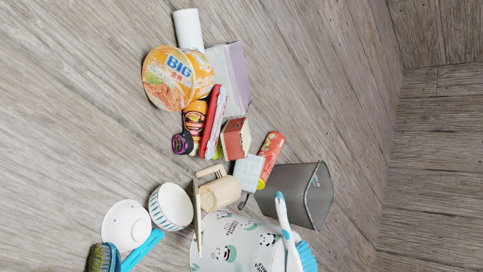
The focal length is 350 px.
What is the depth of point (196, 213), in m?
0.858
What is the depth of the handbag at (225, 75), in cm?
100.5
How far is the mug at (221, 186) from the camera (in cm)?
99.0
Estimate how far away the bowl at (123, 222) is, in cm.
76.3
